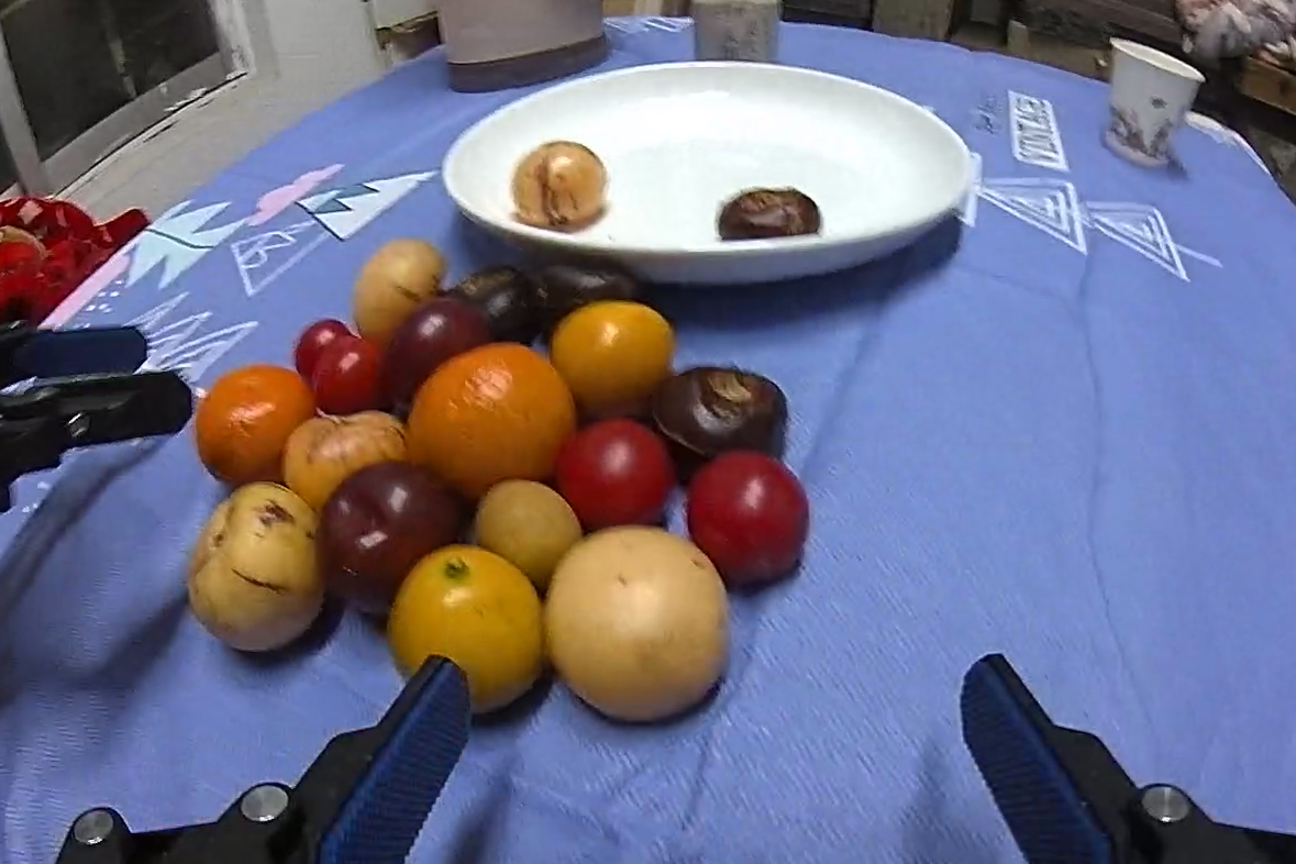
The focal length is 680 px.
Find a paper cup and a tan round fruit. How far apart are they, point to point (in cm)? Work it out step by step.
Paper cup: at (1153, 90), depth ~ 33.5 cm
Tan round fruit: at (634, 601), depth ~ 13.8 cm
Offset in the image plane ~ 43.9 cm
Depth offset = 33.5 - 13.8 = 19.7 cm
Distance = sqrt(offset in the image plane**2 + depth offset**2) = sqrt(43.9**2 + 19.7**2) = 48.1 cm
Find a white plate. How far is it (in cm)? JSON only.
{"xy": [683, 134], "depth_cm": 36.4}
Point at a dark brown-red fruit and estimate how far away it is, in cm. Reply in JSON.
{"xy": [390, 517], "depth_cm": 14.9}
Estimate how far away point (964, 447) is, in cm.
20.2
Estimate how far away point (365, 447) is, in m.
0.17
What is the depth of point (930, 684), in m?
0.15
